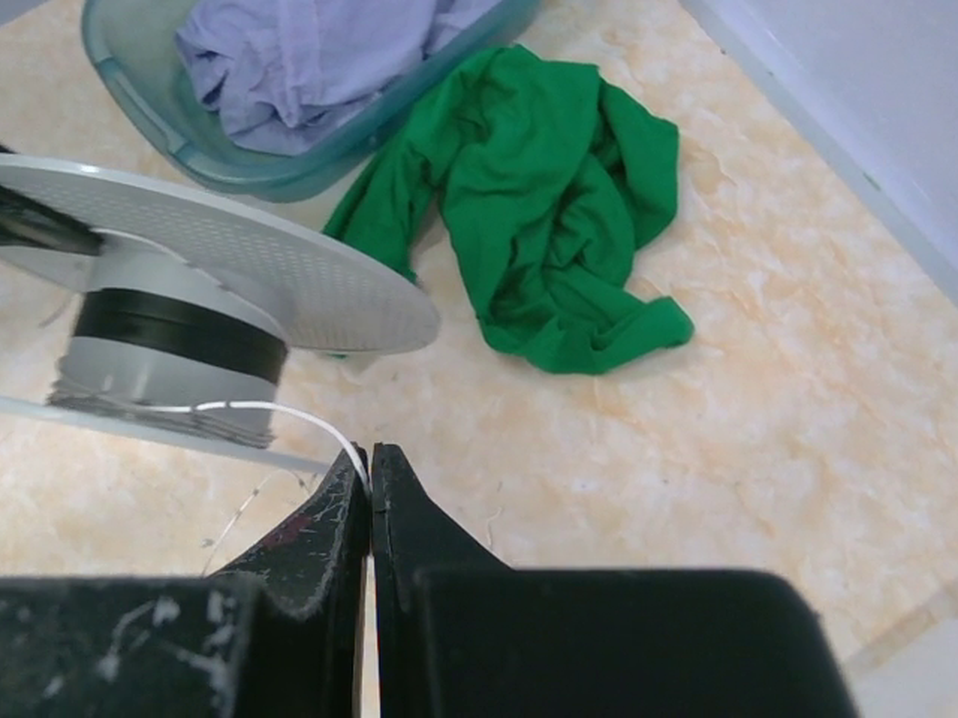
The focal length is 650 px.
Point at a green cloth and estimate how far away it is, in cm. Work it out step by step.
Location: (544, 156)
Opposite edges: (479, 322), (632, 100)
Span in pixels = sqrt((632 - 479)^2 + (322 - 100)^2) = 270 px
Physical span ≈ 19.6 cm
Distance from the camera = focal length * physical span / span in pixels = 650 * 19.6 / 270 = 47.2 cm
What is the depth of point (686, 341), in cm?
44.0
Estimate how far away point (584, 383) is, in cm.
45.7
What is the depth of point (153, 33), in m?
0.528
